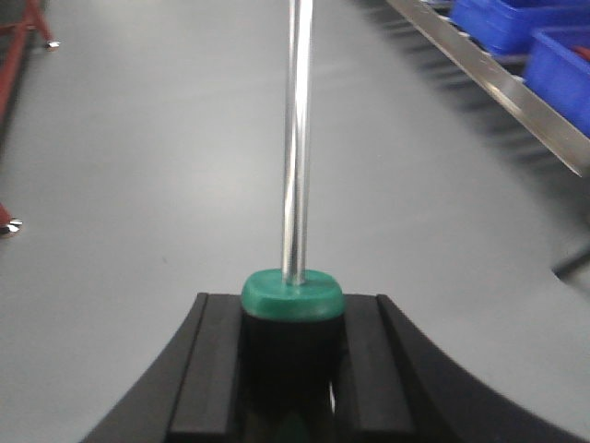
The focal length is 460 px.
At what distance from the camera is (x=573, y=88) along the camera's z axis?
1.27 metres

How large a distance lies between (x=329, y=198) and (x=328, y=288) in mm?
1540

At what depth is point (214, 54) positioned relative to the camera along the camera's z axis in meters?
2.32

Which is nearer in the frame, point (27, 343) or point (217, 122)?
point (27, 343)

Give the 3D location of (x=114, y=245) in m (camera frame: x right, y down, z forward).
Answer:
(-0.598, 0.136, 1.535)

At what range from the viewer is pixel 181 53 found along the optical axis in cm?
232.2

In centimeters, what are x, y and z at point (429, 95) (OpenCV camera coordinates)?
(60.2, -48.9, 204.3)

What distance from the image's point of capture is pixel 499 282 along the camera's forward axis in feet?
4.51

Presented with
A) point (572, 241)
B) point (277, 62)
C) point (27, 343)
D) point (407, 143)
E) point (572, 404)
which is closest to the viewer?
point (572, 404)

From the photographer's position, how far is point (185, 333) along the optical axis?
9.7 cm

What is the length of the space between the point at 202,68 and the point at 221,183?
80.0 centimetres

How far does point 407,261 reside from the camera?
144.3 centimetres

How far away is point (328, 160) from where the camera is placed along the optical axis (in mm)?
1781

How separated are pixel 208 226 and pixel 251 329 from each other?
150.1cm

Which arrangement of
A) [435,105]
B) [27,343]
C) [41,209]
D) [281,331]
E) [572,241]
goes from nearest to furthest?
[281,331] < [27,343] < [572,241] < [41,209] < [435,105]

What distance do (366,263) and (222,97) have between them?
107.6cm

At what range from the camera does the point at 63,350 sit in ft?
4.25

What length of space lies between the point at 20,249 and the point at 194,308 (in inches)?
66.22

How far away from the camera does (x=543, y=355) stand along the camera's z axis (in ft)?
3.99

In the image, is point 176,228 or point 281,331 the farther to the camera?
point 176,228

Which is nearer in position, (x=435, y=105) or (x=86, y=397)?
(x=86, y=397)

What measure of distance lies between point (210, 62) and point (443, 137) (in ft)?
3.88

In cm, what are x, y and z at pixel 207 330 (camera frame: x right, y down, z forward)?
(-1.8, 2.7, 9.7)
